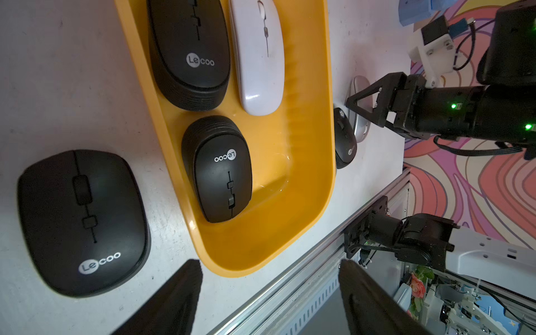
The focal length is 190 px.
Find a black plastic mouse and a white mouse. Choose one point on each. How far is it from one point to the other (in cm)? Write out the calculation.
Black plastic mouse: at (216, 159), depth ≈ 15.9 cm
White mouse: at (255, 26), depth ≈ 17.0 cm
Difference in the image plane ≈ 11.9 cm
Depth difference = 17.0 − 15.9 = 1.1 cm
Distance = √(difference in the image plane² + depth difference²) = √(11.9² + 1.1²) = 12.0 cm
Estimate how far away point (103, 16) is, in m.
0.127
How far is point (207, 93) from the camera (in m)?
0.150
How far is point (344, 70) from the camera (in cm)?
31.0
